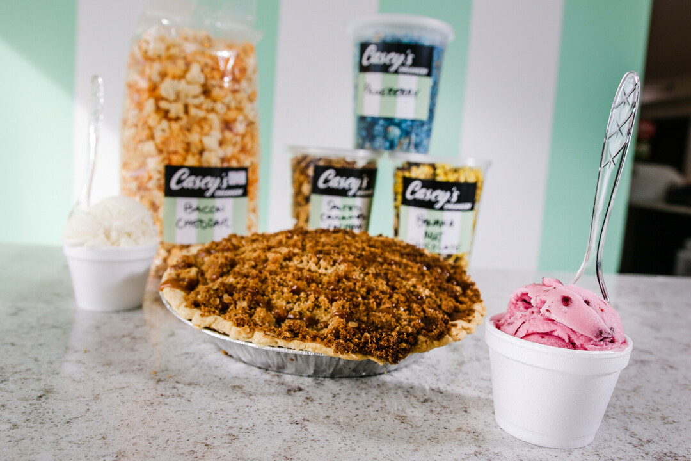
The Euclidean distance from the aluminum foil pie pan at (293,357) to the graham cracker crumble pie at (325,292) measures 5 centimeters.
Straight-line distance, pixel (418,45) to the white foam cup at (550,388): 40 centimeters.
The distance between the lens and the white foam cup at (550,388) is 46 centimeters.
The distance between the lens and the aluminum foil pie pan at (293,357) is 53 centimeters.
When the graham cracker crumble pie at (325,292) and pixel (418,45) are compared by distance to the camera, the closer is the graham cracker crumble pie at (325,292).
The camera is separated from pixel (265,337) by 51 centimeters.
